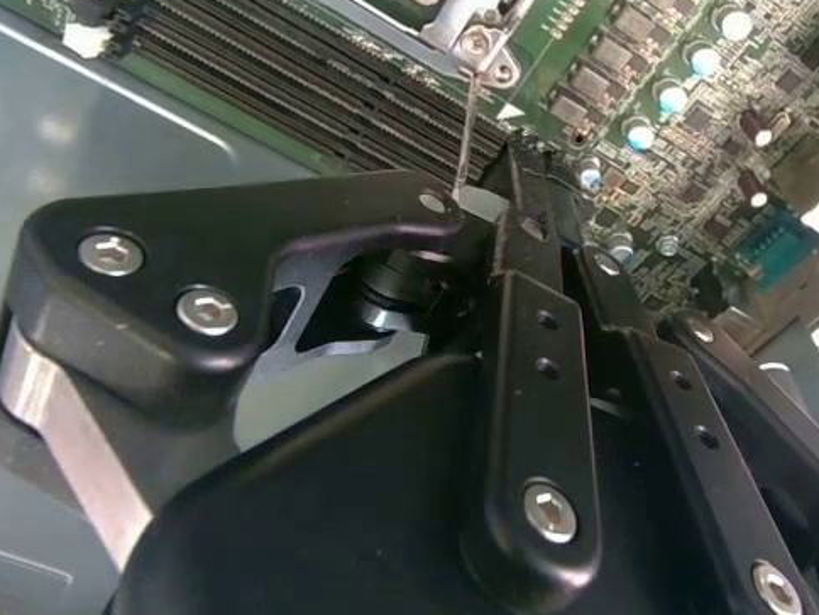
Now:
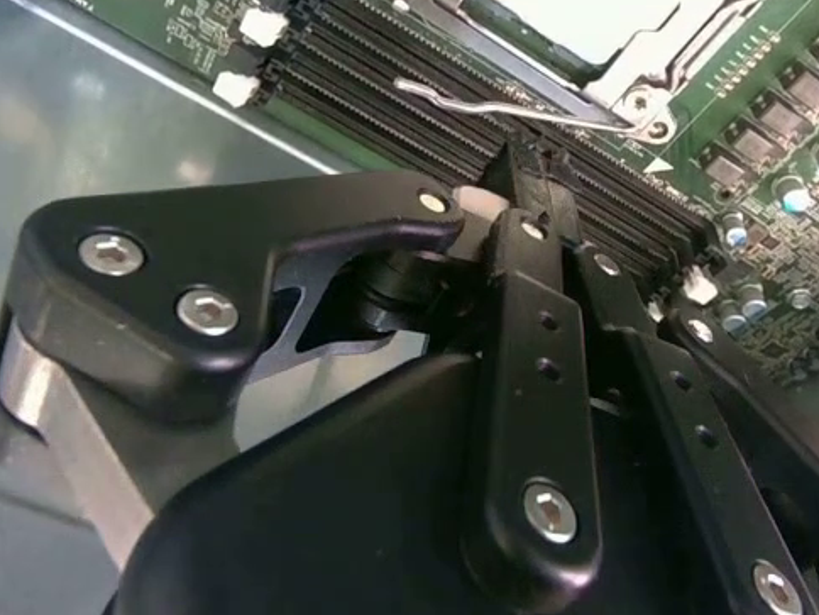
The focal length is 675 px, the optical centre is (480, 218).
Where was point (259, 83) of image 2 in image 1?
[111, 36]
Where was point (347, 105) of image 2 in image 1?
[205, 61]
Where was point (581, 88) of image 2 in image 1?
[419, 32]
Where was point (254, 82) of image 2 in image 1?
[104, 34]
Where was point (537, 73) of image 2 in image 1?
[378, 20]
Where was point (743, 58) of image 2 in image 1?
out of view
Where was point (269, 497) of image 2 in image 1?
on the gripper
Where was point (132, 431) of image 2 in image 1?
on the gripper
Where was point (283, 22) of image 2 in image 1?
out of view
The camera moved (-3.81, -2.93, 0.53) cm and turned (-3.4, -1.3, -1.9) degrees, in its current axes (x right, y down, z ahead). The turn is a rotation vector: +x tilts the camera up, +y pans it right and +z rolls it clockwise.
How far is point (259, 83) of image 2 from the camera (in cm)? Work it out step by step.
Match in image 1: (111, 36)
Lens distortion: small
Corrected for the turn = (111, 36) rotated by (3.4, 1.3, 1.9) degrees = (131, -17)
Parallax in x = 131 - 259 = -128 px
Pixels from centre = 131 - 480 = -349 px
Depth = (focal length * move right - pixels from centre * move ahead) / parallax = (675 * (-3.81) - (-349) * 0.53) / (-128) = (-2571.75 - (-184.97)) / (-128) = -2386.78 / (-128) = 18.6 cm
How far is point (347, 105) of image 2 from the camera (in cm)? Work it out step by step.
Match in image 1: (205, 61)
Lens distortion: small
Corrected for the turn = (205, 61) rotated by (3.4, 1.3, 1.9) degrees = (224, 11)
Parallax in x = 224 - 347 = -123 px
Pixels from centre = 224 - 480 = -256 px
Depth = (focal length * move right - pixels from centre * move ahead) / parallax = (675 * (-3.81) - (-256) * 0.53) / (-123) = (-2571.75 - (-135.68)) / (-123) = -2436.07 / (-123) = 19.8 cm
